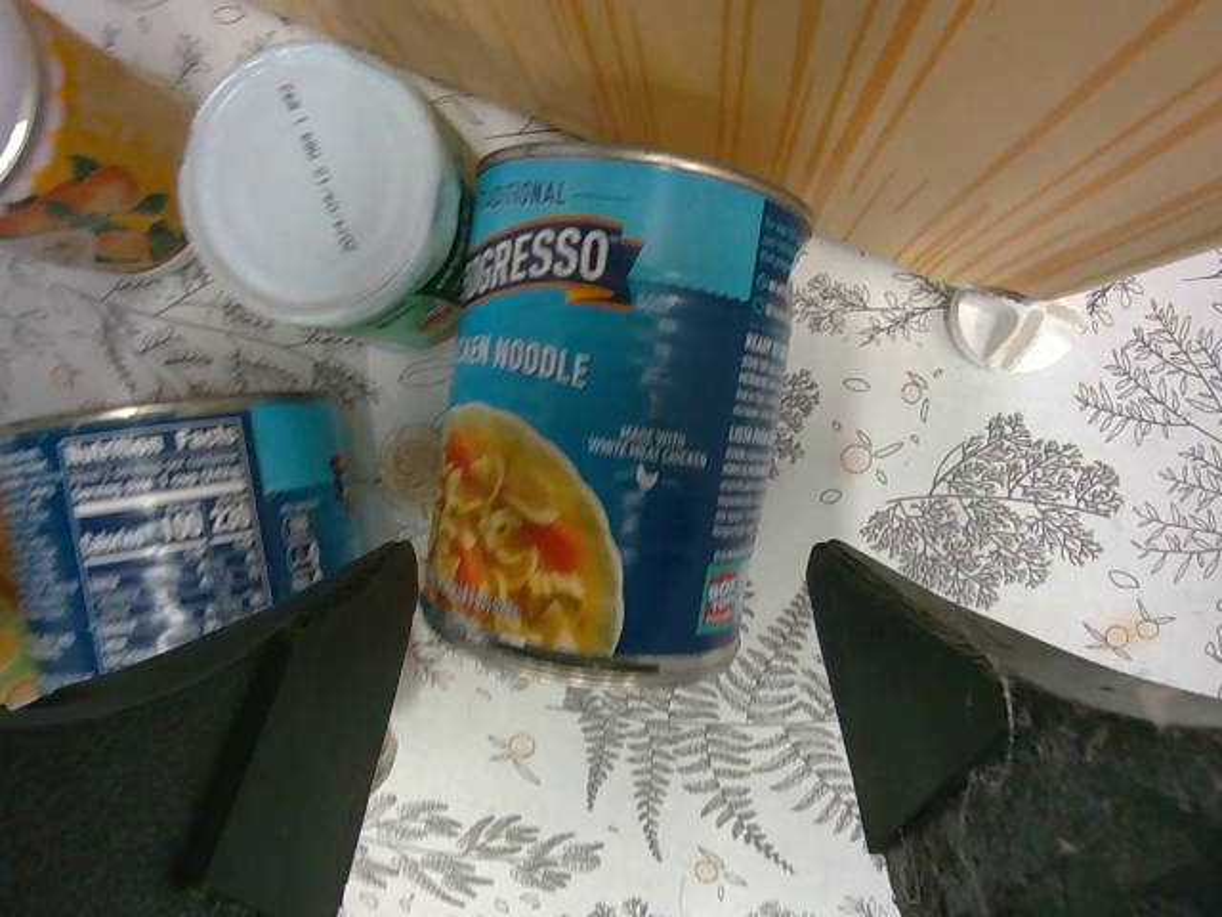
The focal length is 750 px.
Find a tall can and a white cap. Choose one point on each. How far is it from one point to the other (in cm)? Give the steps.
Tall can: pixel (90, 132), depth ~ 18.8 cm
White cap: pixel (319, 191), depth ~ 17.2 cm
Gap in the image plane ~ 6.9 cm
Depth gap = 18.8 - 17.2 = 1.6 cm
Straight-line distance = sqrt(gap in the image plane**2 + depth gap**2) = sqrt(6.9**2 + 1.6**2) = 7.1 cm
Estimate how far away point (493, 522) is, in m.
0.162
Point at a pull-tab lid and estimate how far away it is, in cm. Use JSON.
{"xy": [1012, 333], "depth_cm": 20.2}
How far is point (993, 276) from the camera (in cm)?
19.2
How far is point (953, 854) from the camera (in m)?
0.091
